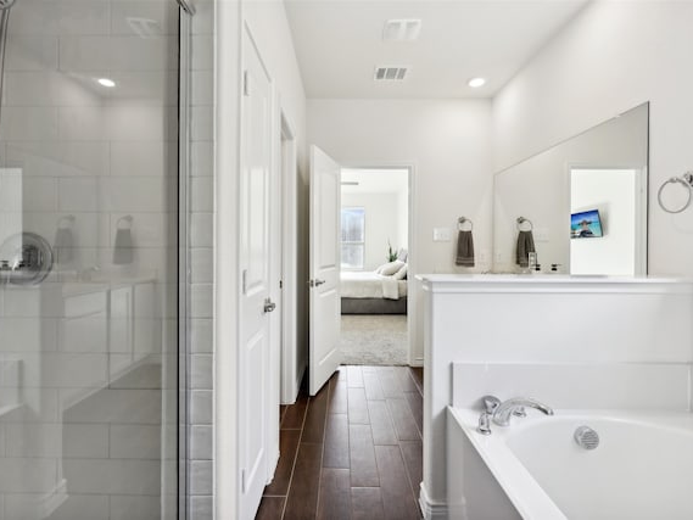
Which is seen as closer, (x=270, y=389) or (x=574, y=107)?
(x=270, y=389)

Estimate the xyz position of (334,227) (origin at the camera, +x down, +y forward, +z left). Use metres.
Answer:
(-0.30, 3.61, 0.11)

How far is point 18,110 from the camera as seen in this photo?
65cm

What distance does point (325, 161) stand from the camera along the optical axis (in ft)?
11.1

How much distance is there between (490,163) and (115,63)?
147 inches

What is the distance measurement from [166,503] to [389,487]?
1095mm

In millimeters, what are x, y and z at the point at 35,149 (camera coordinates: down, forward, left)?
(-197, 694, 552)

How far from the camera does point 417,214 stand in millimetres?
3995

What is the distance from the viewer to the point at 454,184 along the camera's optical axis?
13.3 ft

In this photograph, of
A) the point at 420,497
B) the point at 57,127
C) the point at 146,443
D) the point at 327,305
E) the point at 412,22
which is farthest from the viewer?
the point at 327,305

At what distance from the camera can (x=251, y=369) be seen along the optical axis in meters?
1.63

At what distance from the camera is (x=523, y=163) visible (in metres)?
3.40

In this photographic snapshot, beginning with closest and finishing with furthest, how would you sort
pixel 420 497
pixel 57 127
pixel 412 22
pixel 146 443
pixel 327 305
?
pixel 57 127, pixel 146 443, pixel 420 497, pixel 412 22, pixel 327 305

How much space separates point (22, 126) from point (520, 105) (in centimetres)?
361

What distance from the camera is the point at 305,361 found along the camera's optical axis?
12.2 feet

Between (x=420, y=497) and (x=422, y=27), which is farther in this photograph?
(x=422, y=27)

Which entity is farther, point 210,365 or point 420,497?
point 420,497

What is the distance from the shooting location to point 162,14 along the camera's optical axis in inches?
45.4

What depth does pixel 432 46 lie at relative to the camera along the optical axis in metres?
3.03

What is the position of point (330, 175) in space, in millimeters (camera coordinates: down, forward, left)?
(-739, 3513, 142)

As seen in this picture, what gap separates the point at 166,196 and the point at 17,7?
22.4 inches

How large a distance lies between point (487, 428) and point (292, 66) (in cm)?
271

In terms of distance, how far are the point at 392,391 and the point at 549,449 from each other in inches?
72.1
